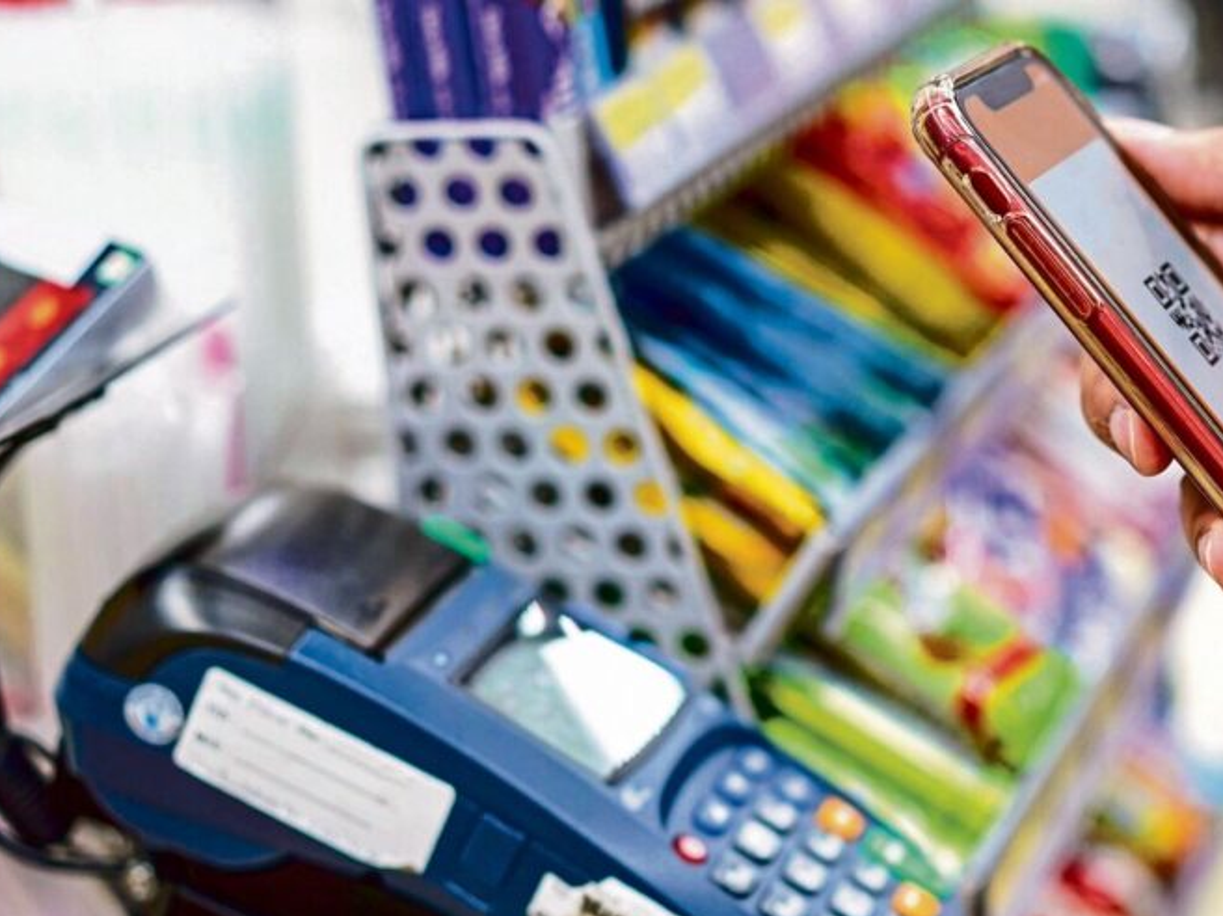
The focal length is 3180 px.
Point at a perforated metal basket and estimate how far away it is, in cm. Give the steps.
Pixel: (529, 380)
Edges: (410, 125), (732, 695)
Span in the image = √((732 − 410)² + (695 − 125)²) = 655 px
Real span ≈ 16.3 cm
Distance from the camera = focal length × real span ÷ span in the image = 3180 × 16.3 ÷ 655 = 79.1 cm
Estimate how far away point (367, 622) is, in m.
0.720
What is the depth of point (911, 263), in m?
0.999
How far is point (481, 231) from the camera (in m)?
0.783
